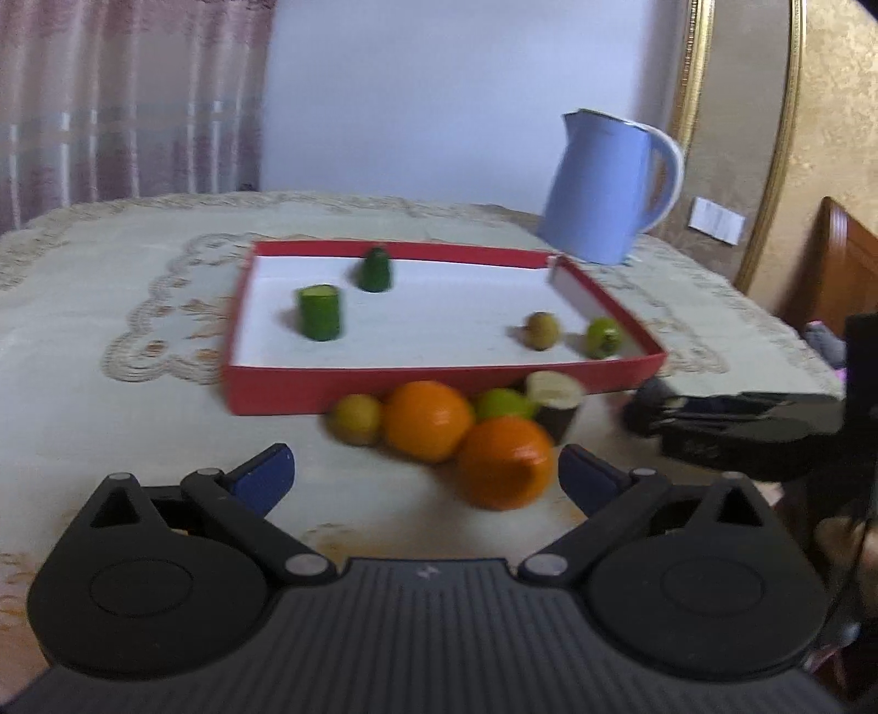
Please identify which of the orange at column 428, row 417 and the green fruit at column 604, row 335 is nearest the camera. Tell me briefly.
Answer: the orange
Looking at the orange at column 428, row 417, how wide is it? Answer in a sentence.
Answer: It's about 0.040 m across.
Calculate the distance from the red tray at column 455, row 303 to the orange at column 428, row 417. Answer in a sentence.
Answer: It comes to 0.187 m.
